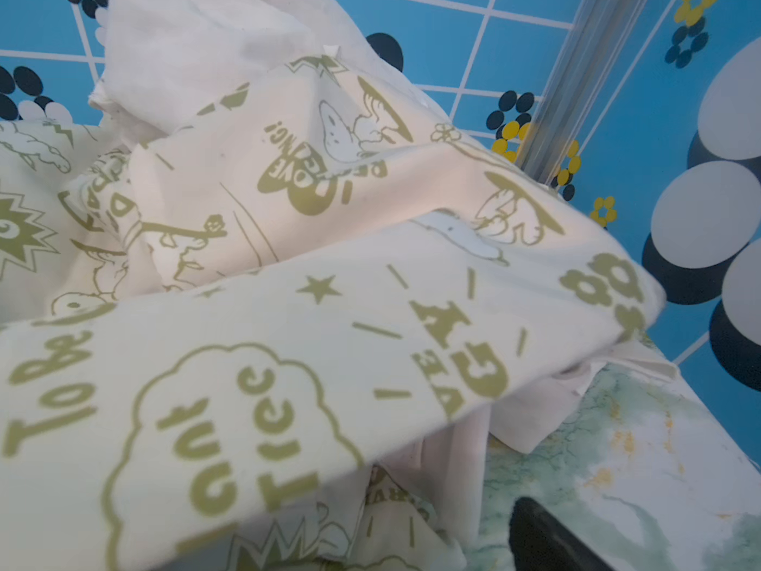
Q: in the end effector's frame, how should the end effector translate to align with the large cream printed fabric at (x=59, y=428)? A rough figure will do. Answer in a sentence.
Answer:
The move is 43 mm to the left and 44 mm up.
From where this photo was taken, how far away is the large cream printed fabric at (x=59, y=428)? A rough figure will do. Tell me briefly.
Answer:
Looks like 60 mm.
